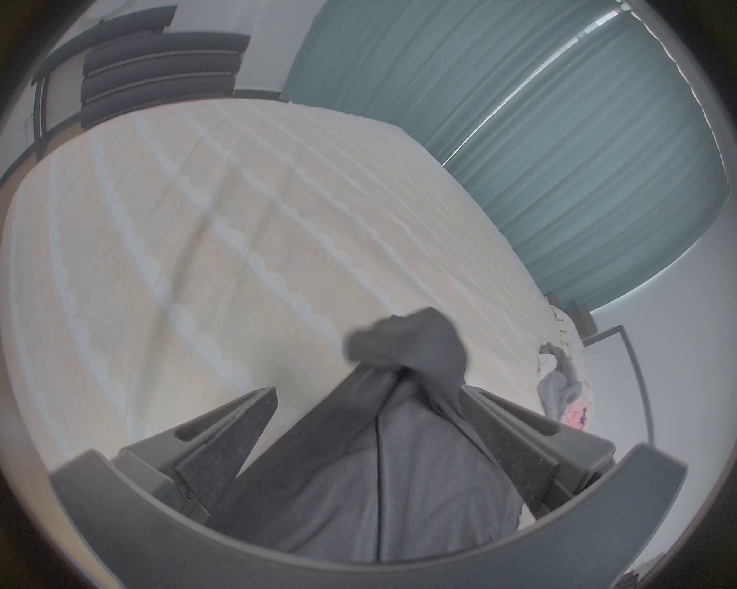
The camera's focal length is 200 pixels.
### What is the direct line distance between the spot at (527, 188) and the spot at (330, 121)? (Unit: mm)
1265

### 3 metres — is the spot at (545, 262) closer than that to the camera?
Yes.

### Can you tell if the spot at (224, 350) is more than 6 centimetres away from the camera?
Yes.

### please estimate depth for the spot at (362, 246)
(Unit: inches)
9.6

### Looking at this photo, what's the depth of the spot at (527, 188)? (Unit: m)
0.962

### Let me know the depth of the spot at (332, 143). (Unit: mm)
351

